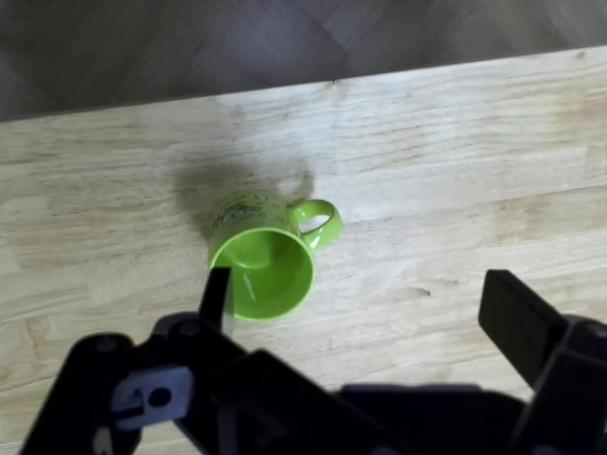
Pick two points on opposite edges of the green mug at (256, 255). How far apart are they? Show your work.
Actual span ≈ 8.5 cm
Opposite edges: (209, 247), (313, 265)
Span in pixels = √((313 - 209)² + (265 - 247)²) = 106 px
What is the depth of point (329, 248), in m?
0.471
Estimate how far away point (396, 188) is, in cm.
45.4
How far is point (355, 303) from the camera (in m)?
0.501
